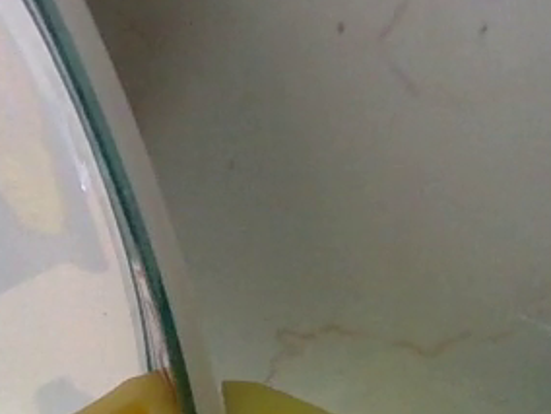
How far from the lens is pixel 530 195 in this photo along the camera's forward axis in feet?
0.210

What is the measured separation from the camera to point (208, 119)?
86 millimetres

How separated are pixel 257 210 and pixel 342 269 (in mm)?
12

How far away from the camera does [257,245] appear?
9.0cm

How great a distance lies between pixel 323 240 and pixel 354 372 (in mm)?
17

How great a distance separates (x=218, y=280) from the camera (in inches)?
3.88

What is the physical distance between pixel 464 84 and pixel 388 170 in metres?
0.012

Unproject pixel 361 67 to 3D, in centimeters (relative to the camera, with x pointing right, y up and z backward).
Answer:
(0.8, 1.3, -6.9)

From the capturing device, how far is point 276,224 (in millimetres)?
86

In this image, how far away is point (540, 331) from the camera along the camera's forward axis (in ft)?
0.229

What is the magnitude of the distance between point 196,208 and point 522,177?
43 millimetres

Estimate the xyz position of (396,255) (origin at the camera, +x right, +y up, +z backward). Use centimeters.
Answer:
(1.2, -0.5, -7.7)

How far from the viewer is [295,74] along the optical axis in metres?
0.074

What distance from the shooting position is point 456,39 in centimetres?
6.1

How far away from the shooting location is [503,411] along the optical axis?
77 mm

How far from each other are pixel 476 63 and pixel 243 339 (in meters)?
0.053

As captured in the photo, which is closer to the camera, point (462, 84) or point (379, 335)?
point (462, 84)

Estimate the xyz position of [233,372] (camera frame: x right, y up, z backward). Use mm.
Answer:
(-6, -22, -106)
